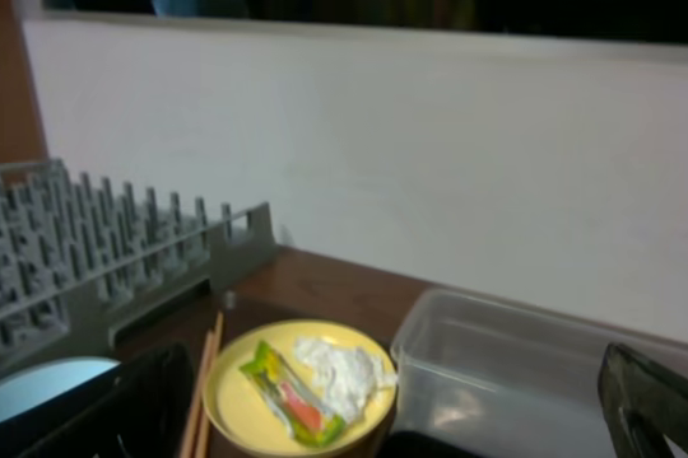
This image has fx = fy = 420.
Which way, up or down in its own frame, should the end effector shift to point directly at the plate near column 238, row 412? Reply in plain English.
For pointing at the plate near column 238, row 412, the required vertical shift in the tool frame is down.
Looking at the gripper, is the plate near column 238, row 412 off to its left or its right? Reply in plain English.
With the gripper as reference, the plate near column 238, row 412 sits to the left.
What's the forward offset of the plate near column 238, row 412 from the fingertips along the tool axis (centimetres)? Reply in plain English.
The fingertips would draw even with the plate near column 238, row 412 after a forward move of 20.3 centimetres.
